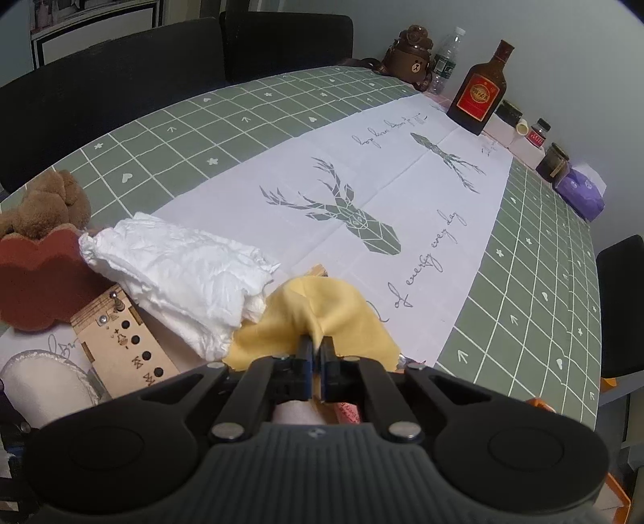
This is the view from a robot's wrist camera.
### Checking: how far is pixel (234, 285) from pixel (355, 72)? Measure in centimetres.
I get 70.8 centimetres.

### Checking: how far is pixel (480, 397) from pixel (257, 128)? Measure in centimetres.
I get 41.3 centimetres.

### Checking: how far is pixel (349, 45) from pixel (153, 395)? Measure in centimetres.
I get 89.9 centimetres.

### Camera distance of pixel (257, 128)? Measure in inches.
Pixel (257, 128) sits about 15.1 inches away.

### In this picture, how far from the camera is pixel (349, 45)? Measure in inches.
Roughly 26.2 inches.

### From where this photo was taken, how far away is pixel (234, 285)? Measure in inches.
Looks like 6.1 inches.

